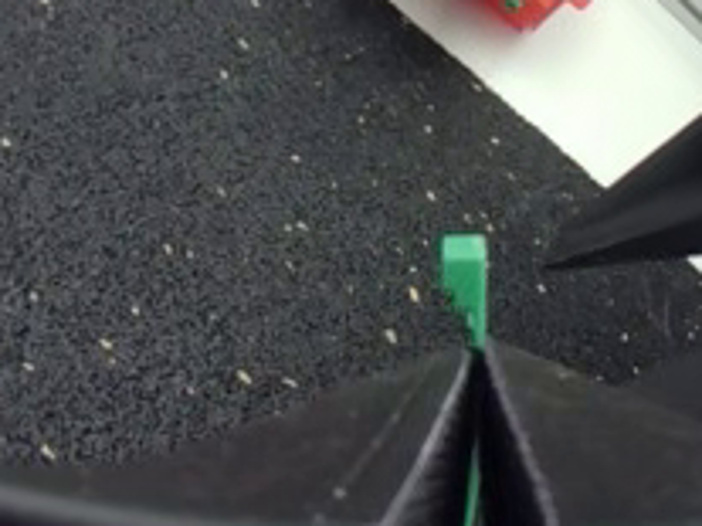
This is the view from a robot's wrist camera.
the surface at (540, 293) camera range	14.9 inches
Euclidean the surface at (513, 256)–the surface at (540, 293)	0.9 inches
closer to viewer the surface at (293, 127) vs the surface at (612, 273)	the surface at (293, 127)
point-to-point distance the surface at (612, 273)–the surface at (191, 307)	9.8 inches
